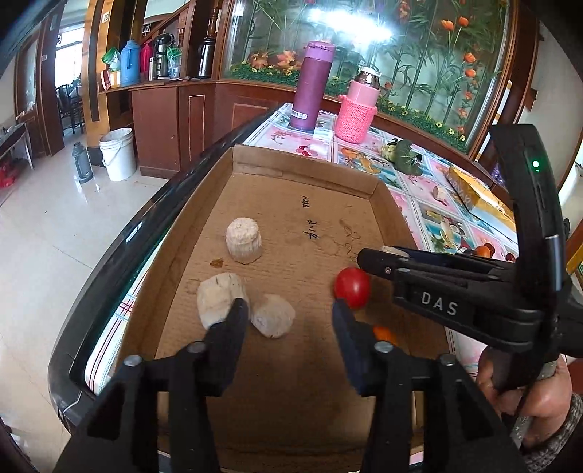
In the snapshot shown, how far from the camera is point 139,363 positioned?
60 mm

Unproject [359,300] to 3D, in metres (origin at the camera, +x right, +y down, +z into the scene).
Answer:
(0.052, 0.042, 0.159)

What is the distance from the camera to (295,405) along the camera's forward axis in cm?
11.6

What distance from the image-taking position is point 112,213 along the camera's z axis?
1.143m

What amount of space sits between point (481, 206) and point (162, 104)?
1627mm

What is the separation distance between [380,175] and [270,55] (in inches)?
47.50

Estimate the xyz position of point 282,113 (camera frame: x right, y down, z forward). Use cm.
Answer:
(-2.0, -34.4, 51.3)

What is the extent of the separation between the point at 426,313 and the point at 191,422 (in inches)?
3.98

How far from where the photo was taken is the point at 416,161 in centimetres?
51.2

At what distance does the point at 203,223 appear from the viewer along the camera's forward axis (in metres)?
0.205

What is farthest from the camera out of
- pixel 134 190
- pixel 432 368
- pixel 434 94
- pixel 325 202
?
pixel 134 190

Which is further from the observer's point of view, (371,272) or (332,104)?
(332,104)

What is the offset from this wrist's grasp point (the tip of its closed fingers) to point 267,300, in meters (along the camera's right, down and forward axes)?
(-0.015, 0.002, 0.015)

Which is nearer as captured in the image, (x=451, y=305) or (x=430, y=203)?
(x=451, y=305)

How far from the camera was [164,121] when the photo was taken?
1127mm

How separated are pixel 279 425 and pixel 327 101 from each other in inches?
54.63

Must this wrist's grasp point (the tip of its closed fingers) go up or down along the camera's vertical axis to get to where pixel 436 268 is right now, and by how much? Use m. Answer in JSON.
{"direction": "up", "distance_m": 0.021}

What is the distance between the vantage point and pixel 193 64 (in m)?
1.015

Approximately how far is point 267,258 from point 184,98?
140.8 centimetres

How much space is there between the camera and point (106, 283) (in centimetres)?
13.9

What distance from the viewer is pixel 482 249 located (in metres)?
0.252

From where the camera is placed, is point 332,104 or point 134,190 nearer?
point 332,104

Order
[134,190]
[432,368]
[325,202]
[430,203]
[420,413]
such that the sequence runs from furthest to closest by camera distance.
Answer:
[134,190] → [430,203] → [325,202] → [420,413] → [432,368]

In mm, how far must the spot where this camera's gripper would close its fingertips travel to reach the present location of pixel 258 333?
38

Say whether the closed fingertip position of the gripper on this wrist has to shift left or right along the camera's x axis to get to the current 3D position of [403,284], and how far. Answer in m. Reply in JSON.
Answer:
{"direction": "right", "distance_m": 0.056}

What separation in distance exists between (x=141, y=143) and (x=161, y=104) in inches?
14.79

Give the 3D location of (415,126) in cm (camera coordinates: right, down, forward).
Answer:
(80.6, -76.2, 113.2)
